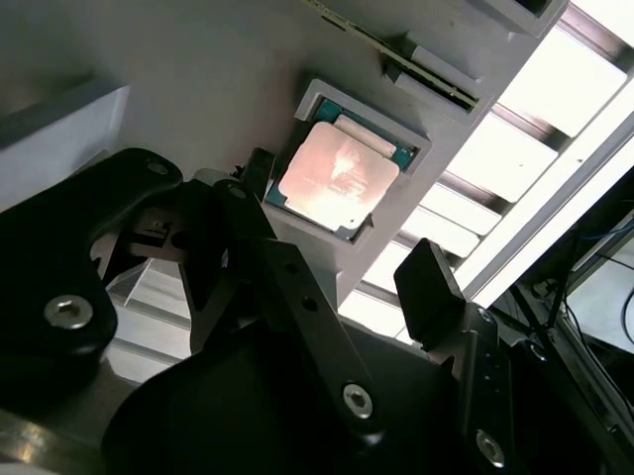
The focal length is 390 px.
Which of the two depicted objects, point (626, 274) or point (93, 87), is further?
point (626, 274)

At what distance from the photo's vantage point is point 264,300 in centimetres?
8.2

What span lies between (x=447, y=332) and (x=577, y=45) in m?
0.136

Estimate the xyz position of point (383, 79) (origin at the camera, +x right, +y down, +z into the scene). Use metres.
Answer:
(0.028, -0.065, 0.162)

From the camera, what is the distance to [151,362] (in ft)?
0.895

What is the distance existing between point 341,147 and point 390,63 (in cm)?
3.8

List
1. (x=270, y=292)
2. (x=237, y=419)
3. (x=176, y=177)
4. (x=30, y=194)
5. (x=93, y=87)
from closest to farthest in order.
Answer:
(x=237, y=419) → (x=270, y=292) → (x=176, y=177) → (x=30, y=194) → (x=93, y=87)

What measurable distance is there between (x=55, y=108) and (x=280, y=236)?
0.364 ft

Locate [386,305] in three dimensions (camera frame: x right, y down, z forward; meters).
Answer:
(0.044, 0.043, 0.242)

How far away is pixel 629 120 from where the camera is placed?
0.178 metres

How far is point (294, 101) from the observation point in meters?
0.169

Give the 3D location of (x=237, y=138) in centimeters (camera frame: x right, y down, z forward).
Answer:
(-3.5, -4.4, 17.8)

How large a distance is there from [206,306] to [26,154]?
7.3 cm

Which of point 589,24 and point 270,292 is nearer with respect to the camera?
point 270,292

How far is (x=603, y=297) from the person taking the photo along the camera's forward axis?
1.156 m

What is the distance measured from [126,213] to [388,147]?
11.3 cm

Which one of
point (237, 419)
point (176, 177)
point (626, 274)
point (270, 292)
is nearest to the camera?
point (237, 419)

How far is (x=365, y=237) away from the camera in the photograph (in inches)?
7.54

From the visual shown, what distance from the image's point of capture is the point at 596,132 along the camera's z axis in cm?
18.1

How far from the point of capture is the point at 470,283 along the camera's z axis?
0.760ft

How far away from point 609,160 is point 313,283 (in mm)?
182

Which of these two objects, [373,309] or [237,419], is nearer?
[237,419]

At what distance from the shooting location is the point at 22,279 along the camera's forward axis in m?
0.061
